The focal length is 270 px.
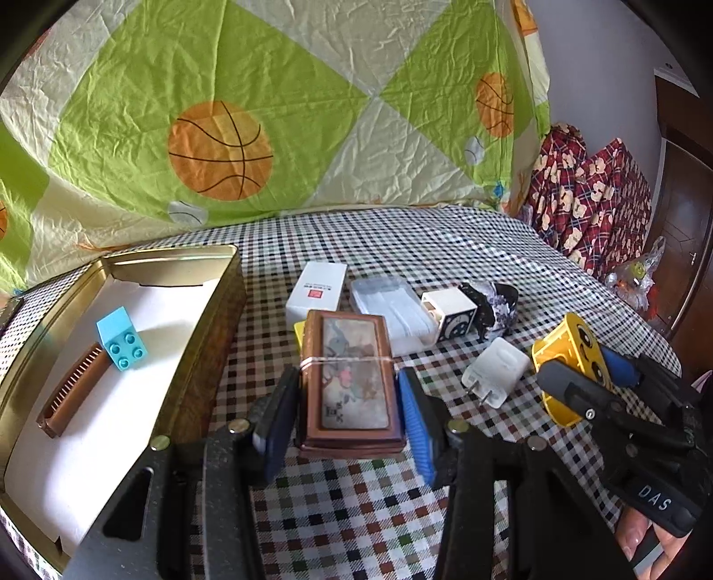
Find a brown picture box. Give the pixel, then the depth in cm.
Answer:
(350,379), 11.1 cm

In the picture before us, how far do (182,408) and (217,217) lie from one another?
35.3cm

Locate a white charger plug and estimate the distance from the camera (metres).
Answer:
(495,370), 0.168 metres

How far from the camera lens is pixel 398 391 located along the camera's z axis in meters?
0.11

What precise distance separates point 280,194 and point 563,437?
0.46 metres

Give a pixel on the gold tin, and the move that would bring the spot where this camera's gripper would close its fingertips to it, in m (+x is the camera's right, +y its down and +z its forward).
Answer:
[214, 320], offset (-0.090, -0.024, 0.038)

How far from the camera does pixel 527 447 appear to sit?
0.200 feet

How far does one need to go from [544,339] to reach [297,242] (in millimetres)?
313

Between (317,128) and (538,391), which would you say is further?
(317,128)

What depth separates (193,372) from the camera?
0.13 m

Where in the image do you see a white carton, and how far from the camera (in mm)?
[316,293], 224 mm

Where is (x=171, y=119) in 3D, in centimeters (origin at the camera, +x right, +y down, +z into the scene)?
(-24.1, -25.3, 24.7)

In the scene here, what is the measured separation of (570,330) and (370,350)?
0.367ft

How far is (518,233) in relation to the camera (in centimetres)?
46.4

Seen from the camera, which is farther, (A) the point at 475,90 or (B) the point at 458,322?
(A) the point at 475,90

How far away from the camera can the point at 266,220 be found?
427mm

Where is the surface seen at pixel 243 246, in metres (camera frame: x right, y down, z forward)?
(-0.144, -0.081, 0.348)

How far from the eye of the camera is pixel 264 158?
343mm

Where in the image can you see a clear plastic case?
[391, 308]

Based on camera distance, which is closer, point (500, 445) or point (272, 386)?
point (500, 445)

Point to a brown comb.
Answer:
(71, 392)

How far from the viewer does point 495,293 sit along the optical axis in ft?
0.76

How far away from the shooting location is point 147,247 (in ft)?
1.12
